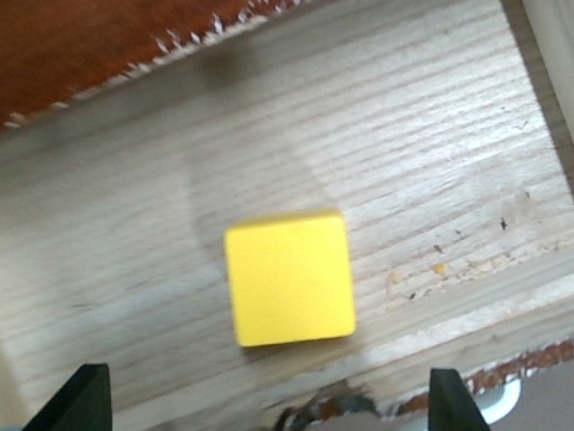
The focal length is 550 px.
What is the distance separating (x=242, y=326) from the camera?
223 mm

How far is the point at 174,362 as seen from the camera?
0.910 feet

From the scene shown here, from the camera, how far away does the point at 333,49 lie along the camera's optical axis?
10.18 inches

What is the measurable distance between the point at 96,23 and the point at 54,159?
0.112 meters

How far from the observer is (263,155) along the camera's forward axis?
0.873 ft

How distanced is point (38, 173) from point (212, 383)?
13.5 centimetres

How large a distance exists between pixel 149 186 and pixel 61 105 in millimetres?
91

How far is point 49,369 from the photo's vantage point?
283 mm

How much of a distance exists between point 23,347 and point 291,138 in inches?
6.77

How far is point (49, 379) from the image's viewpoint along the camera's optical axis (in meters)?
0.284

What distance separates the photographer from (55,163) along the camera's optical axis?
274 millimetres

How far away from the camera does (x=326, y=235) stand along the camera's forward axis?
0.712 feet

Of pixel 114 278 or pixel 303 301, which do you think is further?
pixel 114 278

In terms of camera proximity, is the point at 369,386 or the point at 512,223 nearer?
the point at 369,386

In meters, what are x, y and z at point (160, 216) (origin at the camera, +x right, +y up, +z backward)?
(-0.062, 0.000, -0.272)

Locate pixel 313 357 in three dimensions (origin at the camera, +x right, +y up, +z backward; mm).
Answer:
(12, -64, -251)

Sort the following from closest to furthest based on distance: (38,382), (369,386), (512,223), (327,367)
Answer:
(369,386) < (327,367) < (512,223) < (38,382)

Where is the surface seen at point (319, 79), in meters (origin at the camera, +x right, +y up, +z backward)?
(0.016, 0.066, -0.260)

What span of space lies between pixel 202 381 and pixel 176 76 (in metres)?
0.151

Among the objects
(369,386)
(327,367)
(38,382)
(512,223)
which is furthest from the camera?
(38,382)

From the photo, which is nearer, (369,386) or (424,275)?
(369,386)

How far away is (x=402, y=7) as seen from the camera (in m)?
0.254

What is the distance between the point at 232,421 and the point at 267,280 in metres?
0.062
